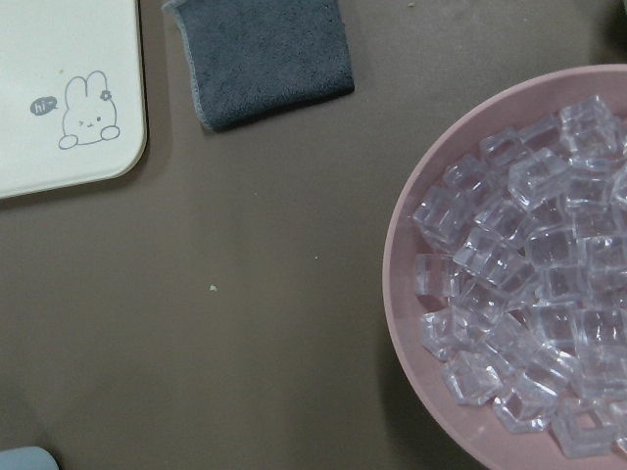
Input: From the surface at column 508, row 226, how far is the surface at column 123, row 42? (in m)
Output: About 0.34 metres.
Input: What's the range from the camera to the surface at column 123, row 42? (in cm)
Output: About 39 centimetres.
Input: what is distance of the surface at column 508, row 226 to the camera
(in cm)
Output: About 26 centimetres.
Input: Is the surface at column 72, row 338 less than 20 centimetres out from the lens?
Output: No.
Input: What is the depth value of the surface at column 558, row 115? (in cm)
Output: About 24 centimetres.
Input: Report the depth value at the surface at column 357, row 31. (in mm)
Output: About 342 millimetres.
